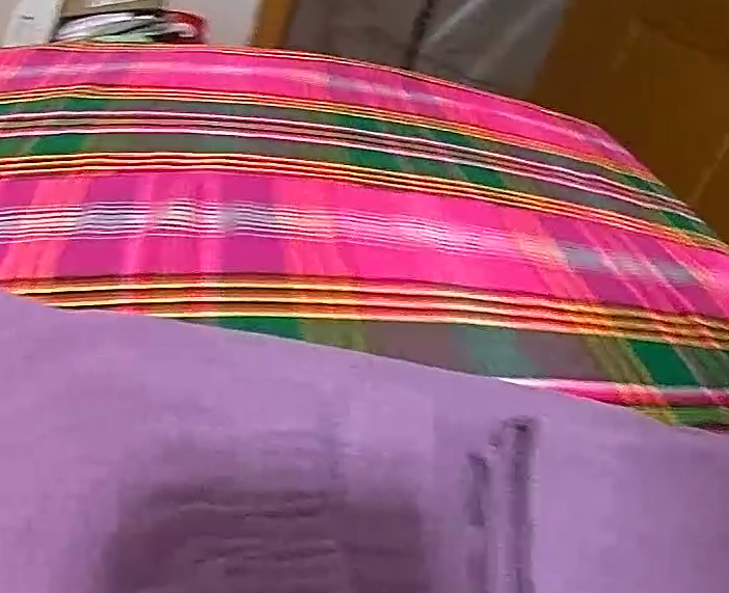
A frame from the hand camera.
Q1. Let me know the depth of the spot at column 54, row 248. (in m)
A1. 0.264 m

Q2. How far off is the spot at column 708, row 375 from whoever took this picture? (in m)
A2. 0.294 m

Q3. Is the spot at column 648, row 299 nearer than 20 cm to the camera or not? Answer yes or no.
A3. no

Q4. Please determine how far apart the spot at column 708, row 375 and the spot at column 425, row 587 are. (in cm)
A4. 22.7 cm

